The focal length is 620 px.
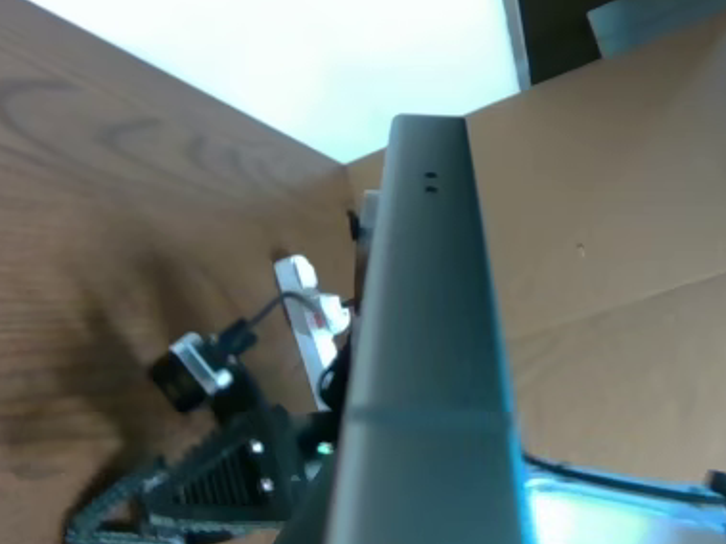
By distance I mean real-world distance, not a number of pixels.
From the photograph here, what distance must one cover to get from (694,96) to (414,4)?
0.561 m

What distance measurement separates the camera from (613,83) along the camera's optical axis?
1.015m

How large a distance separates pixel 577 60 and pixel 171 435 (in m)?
0.907

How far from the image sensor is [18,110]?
1.475ft

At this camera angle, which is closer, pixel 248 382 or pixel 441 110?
pixel 248 382

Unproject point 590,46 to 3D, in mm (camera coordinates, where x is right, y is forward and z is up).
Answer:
(392, 1037, 386)

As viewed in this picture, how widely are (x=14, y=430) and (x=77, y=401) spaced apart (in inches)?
2.03

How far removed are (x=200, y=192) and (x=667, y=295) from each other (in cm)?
75.0

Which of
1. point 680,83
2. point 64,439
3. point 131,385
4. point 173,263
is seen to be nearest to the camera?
point 64,439

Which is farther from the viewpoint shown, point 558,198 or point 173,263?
point 558,198

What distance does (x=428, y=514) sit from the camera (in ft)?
0.200

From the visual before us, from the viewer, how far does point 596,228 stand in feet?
3.347

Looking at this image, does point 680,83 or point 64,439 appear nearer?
point 64,439

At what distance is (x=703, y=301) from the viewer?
96.4cm

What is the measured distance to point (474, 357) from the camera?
0.079 m

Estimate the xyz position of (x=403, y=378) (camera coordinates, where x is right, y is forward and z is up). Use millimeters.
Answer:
(5, 76, -13)

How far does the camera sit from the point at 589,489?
16.71 inches

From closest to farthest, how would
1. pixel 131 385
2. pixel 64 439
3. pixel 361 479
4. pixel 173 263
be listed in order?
pixel 361 479, pixel 64 439, pixel 131 385, pixel 173 263

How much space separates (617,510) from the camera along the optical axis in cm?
41.0

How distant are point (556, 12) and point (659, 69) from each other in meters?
0.202

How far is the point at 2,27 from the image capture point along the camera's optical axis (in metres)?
0.462

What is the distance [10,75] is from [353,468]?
0.488 meters

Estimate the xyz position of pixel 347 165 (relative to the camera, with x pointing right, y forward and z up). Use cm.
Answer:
(-2.7, 120.8, 20.6)
